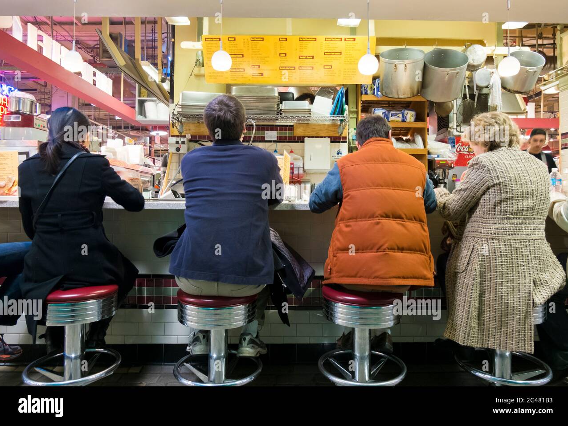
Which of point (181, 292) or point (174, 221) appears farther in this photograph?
point (174, 221)

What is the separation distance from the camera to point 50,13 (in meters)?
3.68

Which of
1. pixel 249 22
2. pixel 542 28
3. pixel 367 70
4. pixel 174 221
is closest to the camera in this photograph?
pixel 174 221

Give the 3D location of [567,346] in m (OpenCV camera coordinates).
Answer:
(1.81, 0.85, 2.15)

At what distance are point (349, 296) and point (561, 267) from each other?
1247mm

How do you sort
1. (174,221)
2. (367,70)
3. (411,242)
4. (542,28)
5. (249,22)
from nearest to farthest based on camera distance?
1. (411,242)
2. (174,221)
3. (367,70)
4. (249,22)
5. (542,28)

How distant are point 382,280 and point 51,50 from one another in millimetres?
7197

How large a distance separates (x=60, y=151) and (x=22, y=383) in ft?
5.11

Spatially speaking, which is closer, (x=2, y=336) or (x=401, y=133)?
(x=2, y=336)

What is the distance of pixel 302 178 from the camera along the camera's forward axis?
4187 millimetres

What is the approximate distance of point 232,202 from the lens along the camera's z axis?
1.64 metres

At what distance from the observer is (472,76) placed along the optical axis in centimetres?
390

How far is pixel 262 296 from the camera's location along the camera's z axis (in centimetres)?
209

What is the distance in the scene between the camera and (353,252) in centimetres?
170

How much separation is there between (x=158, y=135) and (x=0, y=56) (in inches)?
237

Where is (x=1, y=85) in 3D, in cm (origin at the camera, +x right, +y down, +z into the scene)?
(-561, -253, 675)

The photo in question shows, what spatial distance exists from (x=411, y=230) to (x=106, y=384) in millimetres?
2113

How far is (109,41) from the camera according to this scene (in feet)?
12.8

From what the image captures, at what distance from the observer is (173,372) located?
178 cm

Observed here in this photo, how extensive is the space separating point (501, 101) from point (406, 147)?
45.2 inches

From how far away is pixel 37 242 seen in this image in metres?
1.77

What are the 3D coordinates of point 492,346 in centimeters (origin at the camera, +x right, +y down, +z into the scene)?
(109, 70, 177)

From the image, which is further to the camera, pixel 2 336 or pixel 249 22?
pixel 249 22
